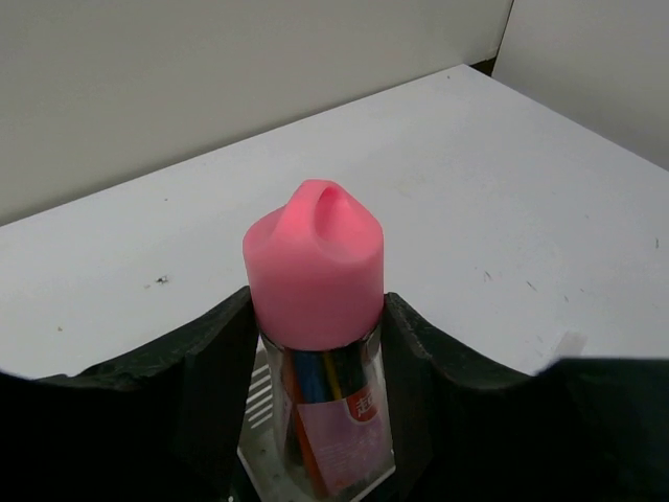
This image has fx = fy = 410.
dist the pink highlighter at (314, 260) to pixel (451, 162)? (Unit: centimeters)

38.7 centimetres

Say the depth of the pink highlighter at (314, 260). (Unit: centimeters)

11.8 centimetres

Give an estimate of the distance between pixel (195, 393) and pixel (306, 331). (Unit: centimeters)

4.4 centimetres

